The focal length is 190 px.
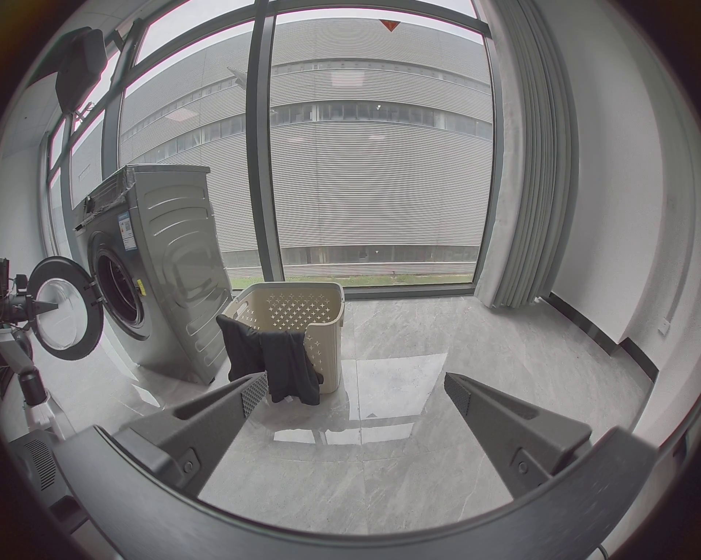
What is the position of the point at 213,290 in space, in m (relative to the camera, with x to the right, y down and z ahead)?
(-0.590, 0.047, 0.702)

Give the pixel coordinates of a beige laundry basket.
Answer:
(307, 310)

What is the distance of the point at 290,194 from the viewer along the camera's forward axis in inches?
40.66

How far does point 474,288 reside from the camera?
1288 mm

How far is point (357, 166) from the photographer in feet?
3.240

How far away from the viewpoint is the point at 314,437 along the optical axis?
48.7 cm

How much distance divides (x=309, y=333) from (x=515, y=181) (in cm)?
123.9

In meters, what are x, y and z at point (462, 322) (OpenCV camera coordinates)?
(0.650, 0.253, 1.003)

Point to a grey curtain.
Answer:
(525, 182)

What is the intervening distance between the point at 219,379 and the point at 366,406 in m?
0.623

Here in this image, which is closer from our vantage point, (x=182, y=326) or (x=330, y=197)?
(x=182, y=326)

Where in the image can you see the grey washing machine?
(168, 261)

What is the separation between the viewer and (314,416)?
0.556m

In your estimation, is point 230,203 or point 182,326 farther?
point 230,203

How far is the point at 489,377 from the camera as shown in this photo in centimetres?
64.5

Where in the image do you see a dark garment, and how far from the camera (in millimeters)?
(270, 357), 494 millimeters

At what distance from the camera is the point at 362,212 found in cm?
110.5

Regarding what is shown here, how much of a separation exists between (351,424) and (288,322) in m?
0.471

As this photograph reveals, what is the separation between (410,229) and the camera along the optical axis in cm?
116.6

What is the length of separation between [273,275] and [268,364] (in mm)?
700
